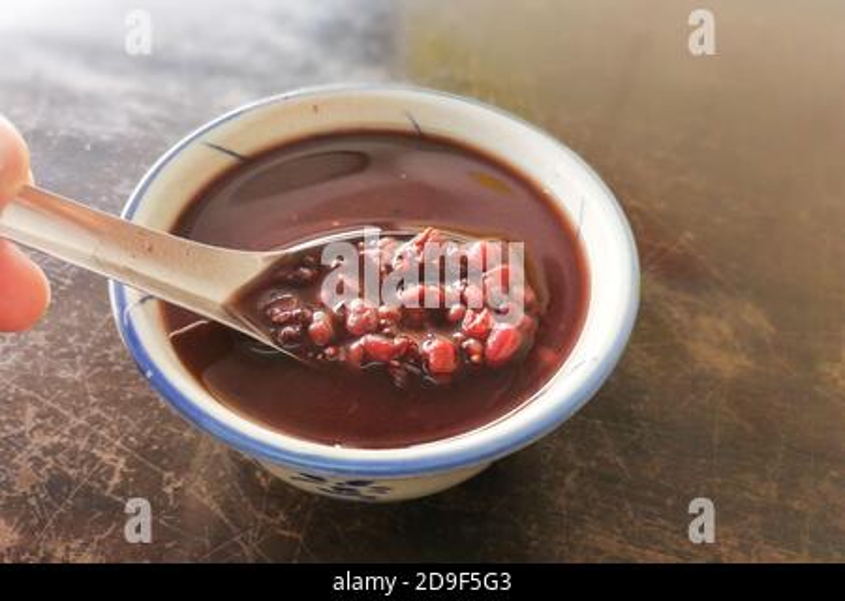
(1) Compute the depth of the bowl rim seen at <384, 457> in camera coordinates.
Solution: about 0.310 m
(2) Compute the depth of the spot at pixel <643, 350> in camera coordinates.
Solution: about 0.391 m
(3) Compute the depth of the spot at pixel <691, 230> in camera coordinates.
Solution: about 0.423 m
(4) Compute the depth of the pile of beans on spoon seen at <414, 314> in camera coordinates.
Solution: about 0.348 m
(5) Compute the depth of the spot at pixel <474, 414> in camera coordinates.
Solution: about 0.336 m
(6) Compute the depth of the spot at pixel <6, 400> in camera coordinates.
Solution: about 0.375 m
